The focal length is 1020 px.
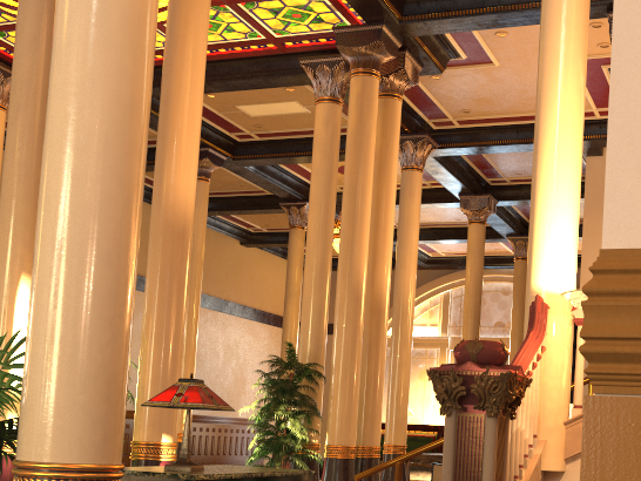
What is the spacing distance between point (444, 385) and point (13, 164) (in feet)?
14.2

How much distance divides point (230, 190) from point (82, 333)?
1926 centimetres

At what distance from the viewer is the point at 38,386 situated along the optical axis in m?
3.40

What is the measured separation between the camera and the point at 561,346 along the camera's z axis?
6.98 metres

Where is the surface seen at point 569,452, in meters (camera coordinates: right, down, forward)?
(1.75, 1.46, 6.87)

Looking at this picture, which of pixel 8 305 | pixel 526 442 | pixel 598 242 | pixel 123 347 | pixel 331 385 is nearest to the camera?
pixel 123 347

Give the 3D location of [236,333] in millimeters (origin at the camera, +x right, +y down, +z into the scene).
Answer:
(-2168, 2488, 27097)

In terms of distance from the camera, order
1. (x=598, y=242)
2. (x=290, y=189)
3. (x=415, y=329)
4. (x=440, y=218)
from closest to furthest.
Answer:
(x=598, y=242) < (x=290, y=189) < (x=440, y=218) < (x=415, y=329)

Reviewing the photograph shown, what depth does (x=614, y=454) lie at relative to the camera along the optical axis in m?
1.33

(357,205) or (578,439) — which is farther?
(357,205)

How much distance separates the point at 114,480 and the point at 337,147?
406 inches

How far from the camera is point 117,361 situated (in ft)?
11.4

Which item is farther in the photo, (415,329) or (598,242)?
(415,329)

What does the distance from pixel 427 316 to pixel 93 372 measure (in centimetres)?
2641

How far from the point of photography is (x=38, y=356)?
343 centimetres

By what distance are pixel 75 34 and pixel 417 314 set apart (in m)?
26.4

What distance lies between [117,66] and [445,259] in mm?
25660

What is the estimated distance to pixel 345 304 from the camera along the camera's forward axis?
11964 mm

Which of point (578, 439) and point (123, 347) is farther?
point (578, 439)

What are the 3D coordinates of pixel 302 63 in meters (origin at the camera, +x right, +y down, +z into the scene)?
(-0.25, -2.26, 13.66)

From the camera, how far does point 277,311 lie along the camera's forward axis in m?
29.3

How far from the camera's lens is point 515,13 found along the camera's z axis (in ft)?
38.8

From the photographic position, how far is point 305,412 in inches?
504
